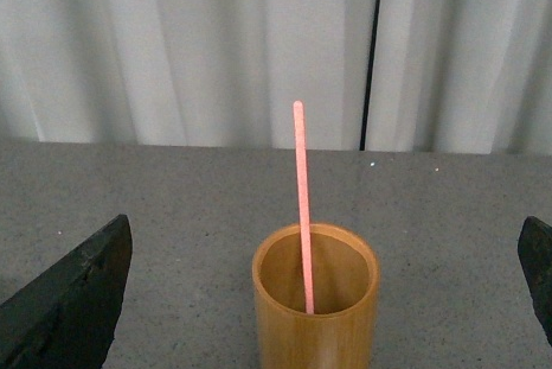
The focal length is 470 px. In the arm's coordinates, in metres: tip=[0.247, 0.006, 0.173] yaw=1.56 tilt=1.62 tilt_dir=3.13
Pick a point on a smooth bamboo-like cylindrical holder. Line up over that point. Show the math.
Smooth bamboo-like cylindrical holder: at (315, 355)
Going straight down, the gripper lands: below the image
Gap right in the image ≈ 0.009 m
Gap up in the image ≈ 0.106 m
Image right, in the arm's axes = (cos(yaw), sin(yaw)) = (cos(1.56), sin(1.56)) = (0.011, 1.000)
Image up, in the arm's axes = (-sin(yaw), cos(yaw)) = (-1.000, 0.011)
Move = gap right * image right + gap up * image up = 0.009 * (0.011, 1.000) + 0.106 * (-1.000, 0.011) = (-0.106, 0.010) m
Goal = tip + move = (0.247, 0.006) + (-0.106, 0.010) = (0.141, 0.016) m
Length of the move = sqrt((-0.106)^2 + 0.010^2) = 0.106 m
Lined up already (within 0.02 m)? 0.106 >= 0.02, so no
